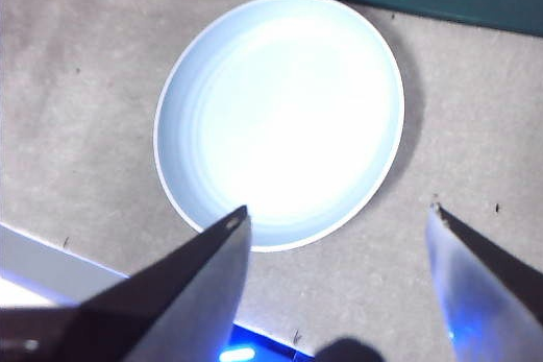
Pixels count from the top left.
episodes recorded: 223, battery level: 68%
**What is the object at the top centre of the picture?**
It is a round, pale plate or shallow bowl.

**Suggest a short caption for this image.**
Gripper poised near a pale round dish.

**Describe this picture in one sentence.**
A robot gripper's two dark, pointed fingers reach in from the bottom toward a round, pale, brightly lit dish on a greyish-brown surface.

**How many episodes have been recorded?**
223 episodes have been recorded.

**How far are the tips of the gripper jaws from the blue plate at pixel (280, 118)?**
about 245 mm

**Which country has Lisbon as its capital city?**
Portugal

